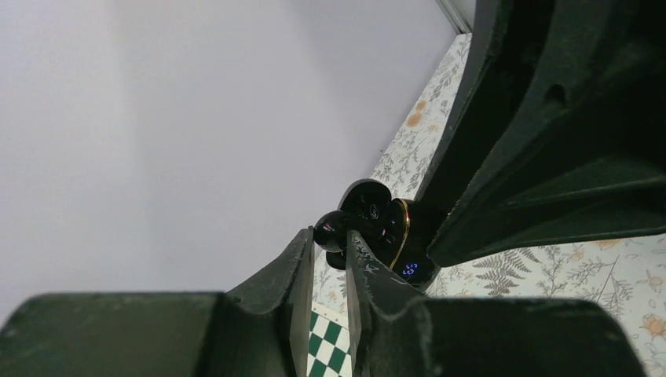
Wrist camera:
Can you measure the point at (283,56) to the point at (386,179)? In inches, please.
13.2 in
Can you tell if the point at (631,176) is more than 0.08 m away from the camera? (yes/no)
Yes
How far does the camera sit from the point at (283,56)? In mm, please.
640 mm
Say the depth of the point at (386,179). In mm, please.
759 mm
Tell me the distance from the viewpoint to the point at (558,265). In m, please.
0.441 m
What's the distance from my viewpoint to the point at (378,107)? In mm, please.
781 mm
